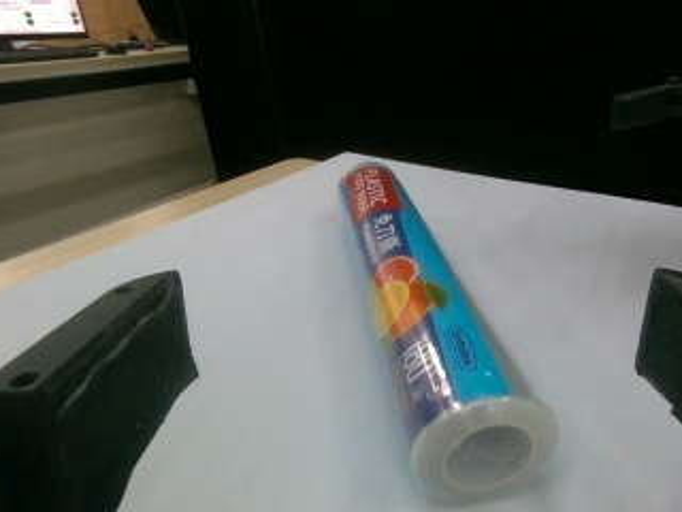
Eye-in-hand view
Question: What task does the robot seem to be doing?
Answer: Probably reaching to grasp the plastic wrap roll

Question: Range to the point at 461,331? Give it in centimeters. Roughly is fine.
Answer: 20 centimetres

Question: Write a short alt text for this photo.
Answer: Robot gripper facing a plastic wrap roll

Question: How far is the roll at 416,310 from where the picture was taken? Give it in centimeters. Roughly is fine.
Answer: 22 centimetres

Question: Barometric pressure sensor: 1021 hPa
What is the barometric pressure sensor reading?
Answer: 1021 hPa

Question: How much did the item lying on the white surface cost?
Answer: Can't tell; no price is visible.

